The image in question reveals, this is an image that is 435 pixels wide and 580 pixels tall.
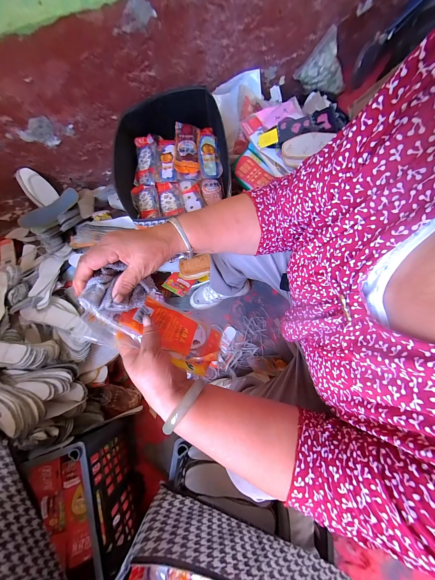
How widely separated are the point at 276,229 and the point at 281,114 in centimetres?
48.8

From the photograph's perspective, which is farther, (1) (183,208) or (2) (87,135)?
(2) (87,135)

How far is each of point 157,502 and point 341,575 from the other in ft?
1.191

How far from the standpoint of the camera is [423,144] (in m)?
0.154

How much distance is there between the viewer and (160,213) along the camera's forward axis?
0.685 metres

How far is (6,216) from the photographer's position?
0.952 meters

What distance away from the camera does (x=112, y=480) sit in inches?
22.39

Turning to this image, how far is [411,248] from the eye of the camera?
17.5 cm

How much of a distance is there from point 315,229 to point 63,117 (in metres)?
1.005

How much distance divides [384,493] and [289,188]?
1.091ft

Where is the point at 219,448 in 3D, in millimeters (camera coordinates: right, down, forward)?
(2, 182, 241)

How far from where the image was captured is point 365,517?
0.623 feet

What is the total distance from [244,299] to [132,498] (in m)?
0.714

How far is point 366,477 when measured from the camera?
191mm

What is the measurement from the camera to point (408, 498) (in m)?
0.163

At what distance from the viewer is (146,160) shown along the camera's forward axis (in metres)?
0.760

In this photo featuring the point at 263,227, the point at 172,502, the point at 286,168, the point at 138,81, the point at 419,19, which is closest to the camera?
the point at 263,227

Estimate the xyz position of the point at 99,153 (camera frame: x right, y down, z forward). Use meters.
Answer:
(-0.515, -0.594, 0.914)

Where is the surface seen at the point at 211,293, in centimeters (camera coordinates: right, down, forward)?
(-2.3, 1.2, 79.5)

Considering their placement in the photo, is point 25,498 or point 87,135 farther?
point 87,135

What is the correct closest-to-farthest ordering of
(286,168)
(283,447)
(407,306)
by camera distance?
(407,306)
(283,447)
(286,168)

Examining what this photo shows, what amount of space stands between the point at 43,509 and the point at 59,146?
121.6cm

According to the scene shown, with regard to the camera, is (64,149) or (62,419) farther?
(64,149)
